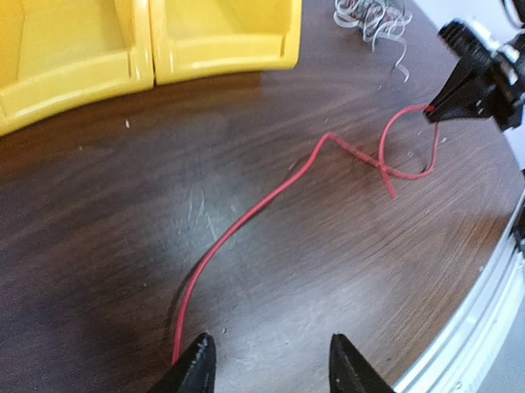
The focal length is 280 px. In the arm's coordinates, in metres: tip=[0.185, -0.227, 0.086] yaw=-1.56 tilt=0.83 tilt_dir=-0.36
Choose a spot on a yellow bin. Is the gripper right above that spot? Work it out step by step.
Yellow bin: pixel (219, 49)
Going straight down, the gripper lands at: (225, 325)
Error right in the image ≈ -0.027 m
Error up in the image ≈ 0.183 m
Image right, in the arm's axes = (cos(yaw), sin(yaw)) = (cos(-1.56), sin(-1.56)) = (0.011, -1.000)
Image up, in the arm's axes = (-sin(yaw), cos(yaw)) = (1.000, 0.011)
Move = error right × image right + error up × image up = -0.027 × (0.011, -1.000) + 0.183 × (1.000, 0.011) = (0.183, 0.029) m
Goal = tip + move = (0.185, -0.227) + (0.183, 0.029) = (0.368, -0.198) m
Length of the move = √(0.183² + 0.029²) = 0.185 m
Lined up (within 0.02 m)? 0.185 ≥ 0.02, so no
